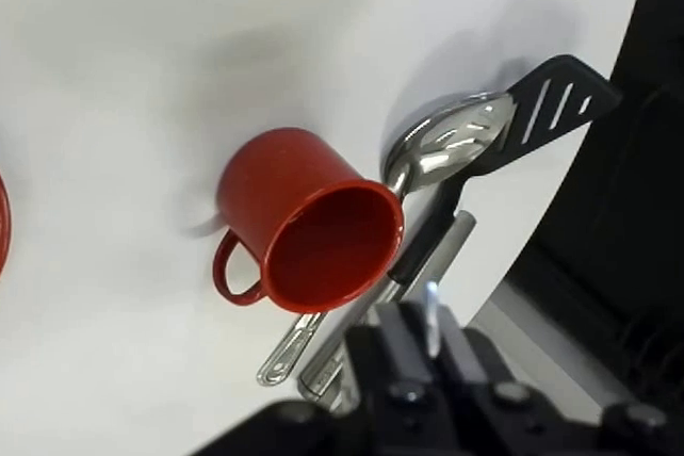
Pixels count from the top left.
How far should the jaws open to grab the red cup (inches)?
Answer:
4.2 inches.
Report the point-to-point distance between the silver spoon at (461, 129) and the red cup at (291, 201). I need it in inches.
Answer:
5.5 inches.
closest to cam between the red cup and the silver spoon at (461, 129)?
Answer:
The red cup.
